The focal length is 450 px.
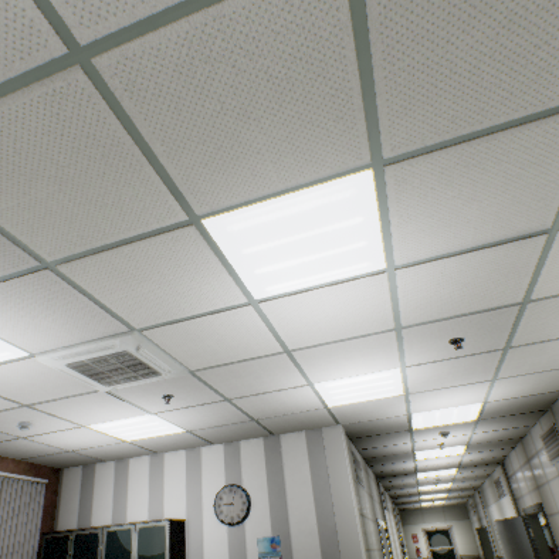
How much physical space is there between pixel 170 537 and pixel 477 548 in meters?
19.3

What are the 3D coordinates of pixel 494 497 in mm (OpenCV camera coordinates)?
(6183, 6361, 13065)

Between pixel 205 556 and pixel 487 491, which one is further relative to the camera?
pixel 487 491

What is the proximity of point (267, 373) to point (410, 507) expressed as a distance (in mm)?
19200

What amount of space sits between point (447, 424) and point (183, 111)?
6.80 meters

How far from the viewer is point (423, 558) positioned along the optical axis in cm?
2014

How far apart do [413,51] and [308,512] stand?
5.94m

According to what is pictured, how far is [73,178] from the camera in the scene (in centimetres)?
220

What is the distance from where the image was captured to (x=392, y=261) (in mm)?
3159

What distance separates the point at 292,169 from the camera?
7.68 feet

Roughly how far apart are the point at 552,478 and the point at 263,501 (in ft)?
15.8

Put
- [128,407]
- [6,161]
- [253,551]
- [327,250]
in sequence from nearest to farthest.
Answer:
[6,161]
[327,250]
[128,407]
[253,551]

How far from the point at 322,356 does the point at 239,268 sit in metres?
1.75

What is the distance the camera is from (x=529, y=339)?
4.55m

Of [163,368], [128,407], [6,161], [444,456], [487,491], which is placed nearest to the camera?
[6,161]

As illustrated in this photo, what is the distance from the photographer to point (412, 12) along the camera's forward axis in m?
1.79

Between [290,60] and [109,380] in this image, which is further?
[109,380]

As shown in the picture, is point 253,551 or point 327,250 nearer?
point 327,250

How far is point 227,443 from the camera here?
6.96 meters

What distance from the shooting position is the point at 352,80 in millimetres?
1980

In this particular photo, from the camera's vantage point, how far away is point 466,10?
1816 millimetres

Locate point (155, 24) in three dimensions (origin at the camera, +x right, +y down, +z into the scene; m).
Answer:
(-0.45, -0.90, 1.70)

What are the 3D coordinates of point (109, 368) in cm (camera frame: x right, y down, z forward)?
(-155, 82, 396)
